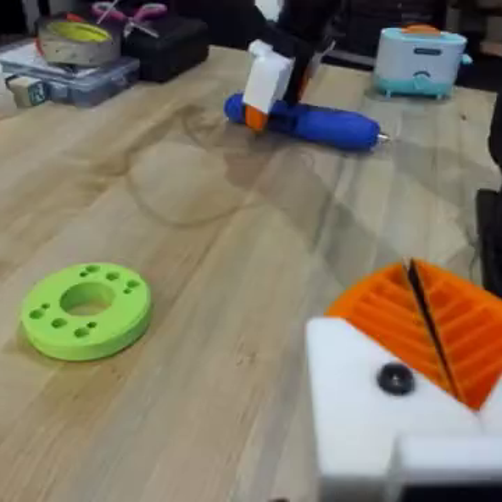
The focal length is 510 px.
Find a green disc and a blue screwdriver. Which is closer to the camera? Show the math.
Green disc: pixel (87, 304), depth ≈ 38.5 cm
Blue screwdriver: pixel (340, 130), depth ≈ 61.9 cm
Comparison: 38.5 < 61.9
Closer: green disc
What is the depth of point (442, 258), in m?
0.480
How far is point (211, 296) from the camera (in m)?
0.409
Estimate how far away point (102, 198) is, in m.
0.510
